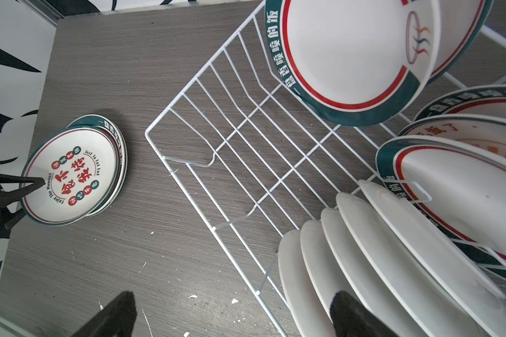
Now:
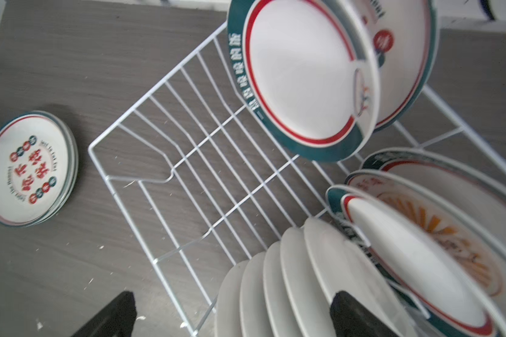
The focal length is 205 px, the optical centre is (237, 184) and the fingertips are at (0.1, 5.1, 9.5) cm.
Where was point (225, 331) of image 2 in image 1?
[293, 291]
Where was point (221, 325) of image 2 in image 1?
[288, 285]
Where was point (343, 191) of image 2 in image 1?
[401, 144]
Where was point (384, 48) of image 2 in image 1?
out of view
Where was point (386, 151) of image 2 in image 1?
[447, 96]
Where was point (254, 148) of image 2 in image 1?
[293, 124]
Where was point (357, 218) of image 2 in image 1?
[412, 175]
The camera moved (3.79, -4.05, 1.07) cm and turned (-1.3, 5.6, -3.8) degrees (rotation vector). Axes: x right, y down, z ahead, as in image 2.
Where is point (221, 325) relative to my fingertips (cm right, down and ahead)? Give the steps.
In image 1: (288, 285)
Lens distortion: small, but non-square pixels can throw off triangulation
Depth by eye ≈ 17.8 cm
Right of the camera ≈ -1.4 cm
Down from the camera ≈ 11.5 cm
Offset = (right, down, depth) − fingertips = (-1.4, 11.5, 17.8) − (0.1, 5.1, 9.5) = (-1.5, 6.4, 8.3) cm
Is that point where the fingertips would close? no
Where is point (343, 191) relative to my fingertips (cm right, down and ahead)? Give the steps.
In image 1: (401, 144)
Lens distortion: small
Without the rotation = (401, 144) rotated by (1.3, -5.6, 3.8) degrees = (373, 152)
Shift in y = 152 − 191 = -39 px
Pixels from centre = 152 − 184 = -32 px
Depth = (focal length × move down − pixels from centre × move ahead) ÷ shift = (205 × (-4.05) − (-32) × 1.07) ÷ (-39) = (-830.25 − (-34.24)) ÷ (-39) = -796.01 ÷ (-39) = 20.4 cm
Right of the camera = (x − centre x) × depth ÷ focal length = (343 − 237) × 20.4 ÷ 205 = 10.5 cm
Down from the camera = (y − centre y) × depth ÷ focal length = (191 − 184) × 20.4 ÷ 205 = 0.7 cm
Offset = (right, down, depth) − fingertips = (10.5, 0.7, 20.4) − (0.1, 5.1, 9.5) = (10.4, -4.4, 10.9) cm
Is that point where the fingertips would close? no
